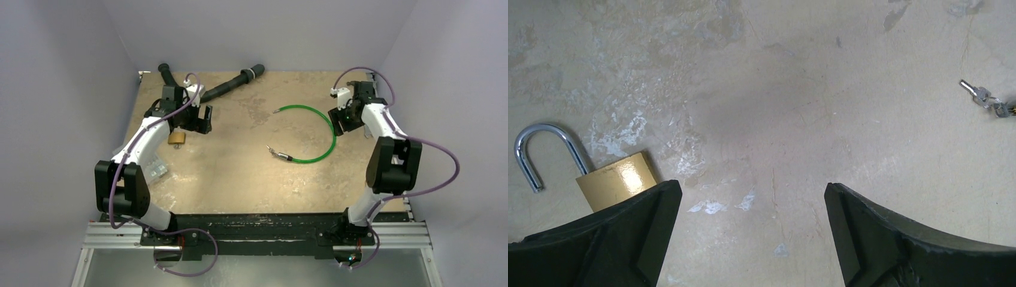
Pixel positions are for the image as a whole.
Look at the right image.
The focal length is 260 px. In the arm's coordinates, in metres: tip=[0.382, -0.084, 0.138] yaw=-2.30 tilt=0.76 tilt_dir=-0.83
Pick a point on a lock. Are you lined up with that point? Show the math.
Lock: pixel (618, 180)
Spot straight below the gripper: (746, 158)
Error right in the picture ≈ -0.122 m
Error up in the picture ≈ -0.018 m
Picture right, in the arm's axes = (cos(yaw), sin(yaw)) = (cos(-2.30), sin(-2.30)) = (-0.666, -0.746)
Picture up, in the arm's axes = (-sin(yaw), cos(yaw)) = (0.746, -0.666)
Move = error right · picture right + error up · picture up = -0.122 · (-0.666, -0.746) + (-0.018) · (0.746, -0.666) = (0.068, 0.103) m
Goal = tip + move = (0.382, -0.084) + (0.068, 0.103) = (0.450, 0.019) m
Distance to move = √(0.068² + 0.103²) = 0.123 m
Lined up (within 0.02 m)? 0.123 ≥ 0.02, so no
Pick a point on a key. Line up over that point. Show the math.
Key: pixel (981, 95)
Spot straight below the gripper: (746, 158)
Error right in the picture ≈ 0.270 m
Error up in the picture ≈ 0.071 m
Picture right, in the arm's axes = (cos(yaw), sin(yaw)) = (cos(-2.30), sin(-2.30)) = (-0.666, -0.746)
Picture up, in the arm's axes = (-sin(yaw), cos(yaw)) = (0.746, -0.666)
Move = error right · picture right + error up · picture up = 0.270 · (-0.666, -0.746) + 0.071 · (0.746, -0.666) = (-0.127, -0.249) m
Goal = tip + move = (0.382, -0.084) + (-0.127, -0.249) = (0.255, -0.333) m
Distance to move = √((-0.127)² + (-0.249)²) = 0.280 m
Lined up before the move (within 0.02 m)? 0.280 ≥ 0.02, so no
